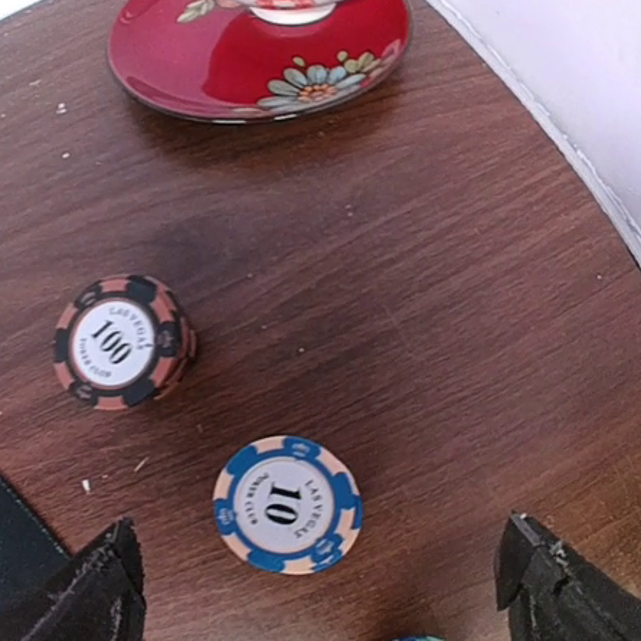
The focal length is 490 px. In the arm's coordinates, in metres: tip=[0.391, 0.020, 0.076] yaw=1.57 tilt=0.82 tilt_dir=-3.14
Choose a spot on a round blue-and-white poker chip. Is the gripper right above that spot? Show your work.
Round blue-and-white poker chip: pixel (285, 497)
Where the gripper would land: (325, 537)
Error right in the picture ≈ -0.011 m
Error up in the picture ≈ 0.012 m
Picture right, in the arm's axes = (cos(yaw), sin(yaw)) = (cos(1.57), sin(1.57)) = (0.001, 1.000)
Picture up, in the arm's axes = (-sin(yaw), cos(yaw)) = (-1.000, 0.001)
Move = error right × picture right + error up × picture up = -0.011 × (0.001, 1.000) + 0.012 × (-1.000, 0.001) = (-0.012, -0.011) m
Goal = tip + move = (0.391, 0.020) + (-0.012, -0.011) = (0.379, 0.009) m
Length of the move = √((-0.012)² + (-0.011)²) = 0.016 m
Lined up (within 0.02 m)? 0.016 < 0.02, so yes
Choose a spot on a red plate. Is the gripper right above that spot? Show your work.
Red plate: pixel (189, 51)
Where the gripper would land: (325, 537)
Error right in the picture ≈ -0.066 m
Error up in the picture ≈ 0.218 m
Picture right, in the arm's axes = (cos(yaw), sin(yaw)) = (cos(1.57), sin(1.57)) = (0.001, 1.000)
Picture up, in the arm's axes = (-sin(yaw), cos(yaw)) = (-1.000, 0.001)
Move = error right × picture right + error up × picture up = -0.066 × (0.001, 1.000) + 0.218 × (-1.000, 0.001) = (-0.218, -0.066) m
Goal = tip + move = (0.391, 0.020) + (-0.218, -0.066) = (0.173, -0.046) m
Length of the move = √((-0.218)² + (-0.066)²) = 0.228 m
Lined up (within 0.02 m)? 0.228 ≥ 0.02, so no
